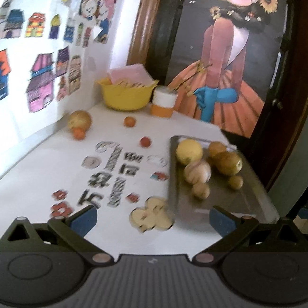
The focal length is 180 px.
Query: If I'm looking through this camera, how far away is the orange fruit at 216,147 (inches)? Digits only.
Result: 15.7
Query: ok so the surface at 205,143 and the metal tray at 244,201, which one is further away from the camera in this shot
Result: surface at 205,143
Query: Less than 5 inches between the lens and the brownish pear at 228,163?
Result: no
